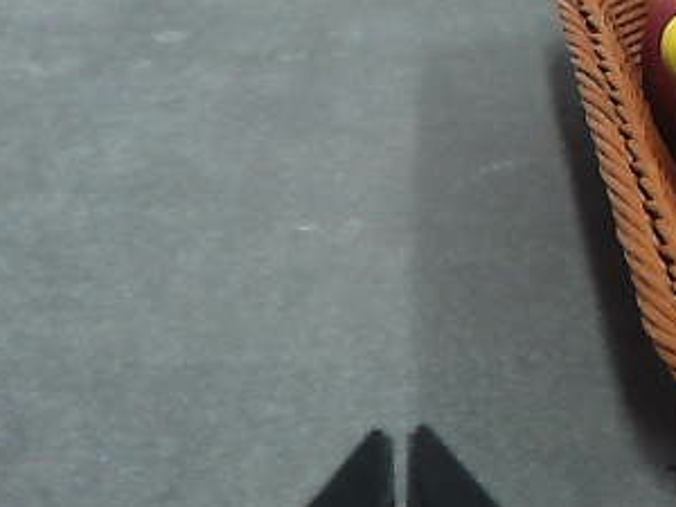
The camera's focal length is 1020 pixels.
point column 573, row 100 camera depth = 44 centimeters
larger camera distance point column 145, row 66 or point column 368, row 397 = point column 145, row 66
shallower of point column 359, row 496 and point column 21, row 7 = point column 359, row 496
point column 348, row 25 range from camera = 53 centimeters
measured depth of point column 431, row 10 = 54 centimeters
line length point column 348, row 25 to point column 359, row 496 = 45 centimeters
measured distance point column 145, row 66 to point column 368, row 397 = 27 centimeters
